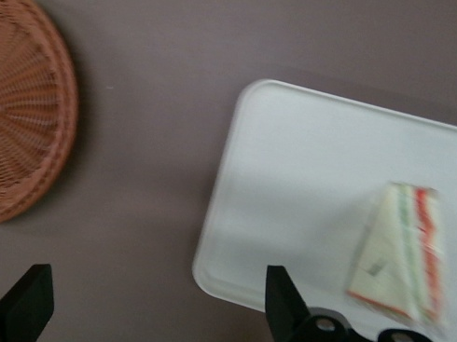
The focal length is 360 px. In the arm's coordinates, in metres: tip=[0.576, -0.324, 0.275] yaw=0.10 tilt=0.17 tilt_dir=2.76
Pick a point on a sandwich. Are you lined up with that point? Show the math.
Sandwich: pixel (402, 253)
Where the gripper would land: (212, 178)
Offset right in the image ≈ 0.213 m
Offset up in the image ≈ -0.083 m
Image right, in the arm's axes = (cos(yaw), sin(yaw)) = (cos(0.10), sin(0.10)) = (0.995, 0.100)
Image up, in the arm's axes = (-sin(yaw), cos(yaw)) = (-0.100, 0.995)
Move = offset right * image right + offset up * image up = 0.213 * (0.995, 0.100) + (-0.083) * (-0.100, 0.995) = (0.220, -0.061) m
New position = tip + move = (0.576, -0.324) + (0.220, -0.061) = (0.796, -0.385) m
Length of the move = sqrt(0.220^2 + (-0.061)^2) = 0.228 m
Lined up (within 0.02 m)? 0.228 >= 0.02, so no
